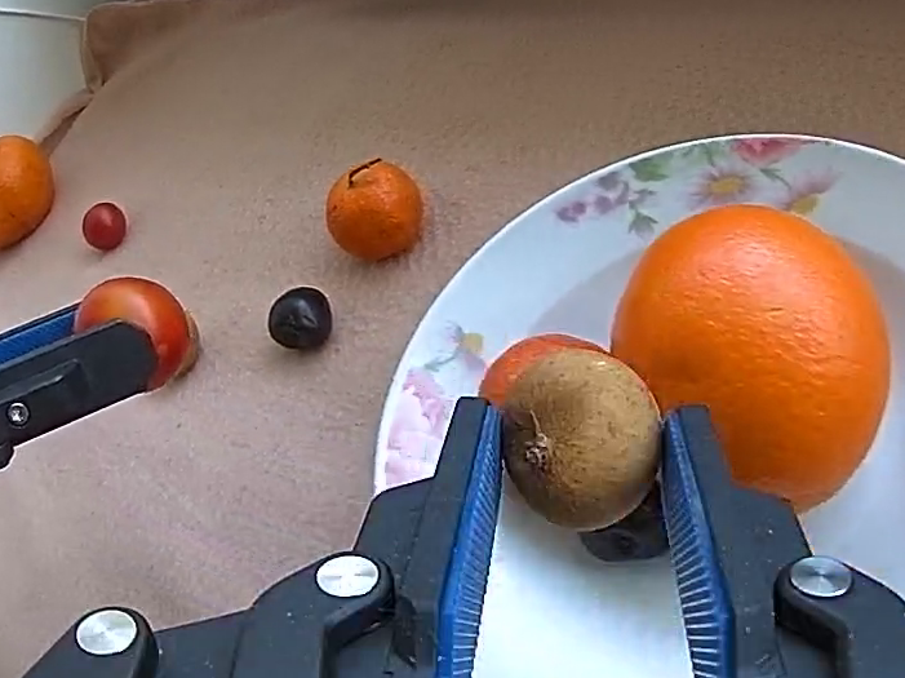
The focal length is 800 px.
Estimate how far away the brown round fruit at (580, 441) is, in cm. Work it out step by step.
Physical size ≈ 2.8 cm
Endpoints: (580, 349), (580, 530)
Size in pixels = 530 - 349 = 181 px
Depth = focal length * physical size / size in pixels = 800 * 2.8 / 181 = 12.4 cm
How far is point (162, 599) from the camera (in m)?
0.22
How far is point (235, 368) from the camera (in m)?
0.28
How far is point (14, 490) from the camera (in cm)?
27.2
